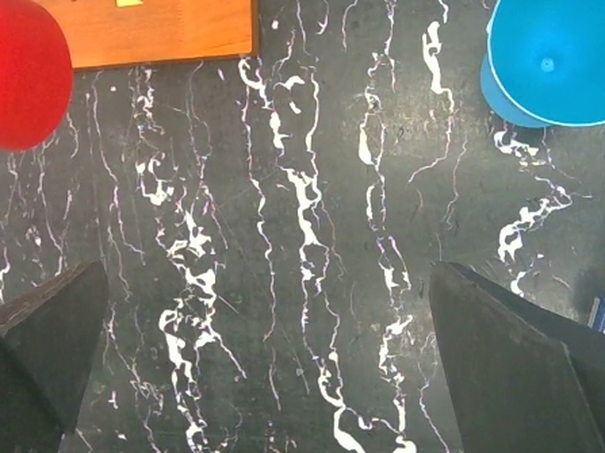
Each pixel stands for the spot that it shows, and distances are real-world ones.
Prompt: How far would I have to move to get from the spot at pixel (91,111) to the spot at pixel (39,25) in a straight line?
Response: That's roughly 231 millimeters.

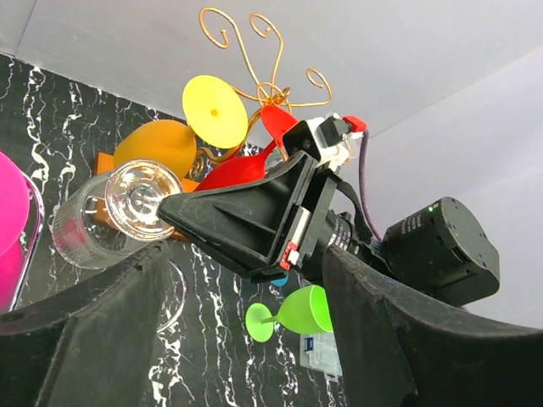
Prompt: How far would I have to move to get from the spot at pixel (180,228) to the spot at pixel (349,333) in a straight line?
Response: That's roughly 161 millimeters.

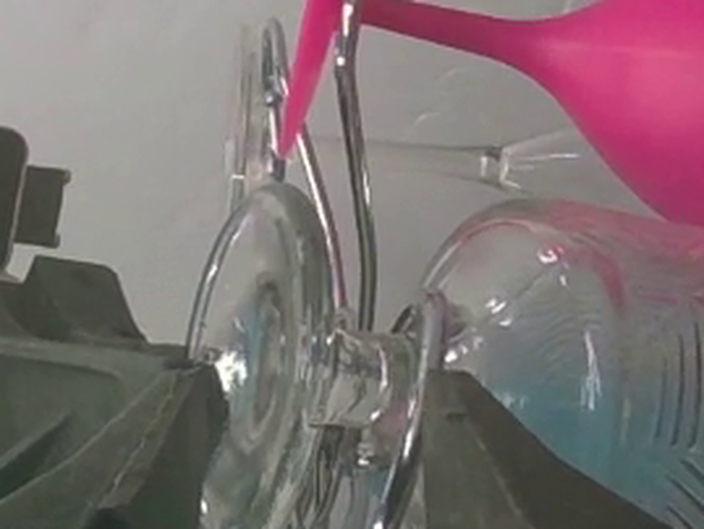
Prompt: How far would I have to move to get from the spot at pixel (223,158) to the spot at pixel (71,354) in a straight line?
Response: That's roughly 436 millimeters.

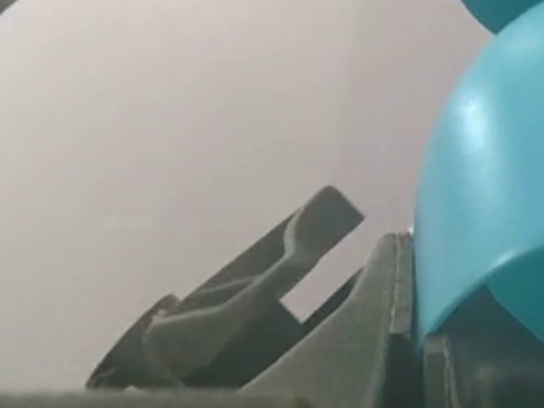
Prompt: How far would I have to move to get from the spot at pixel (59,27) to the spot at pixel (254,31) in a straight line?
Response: That's roughly 198 millimeters.

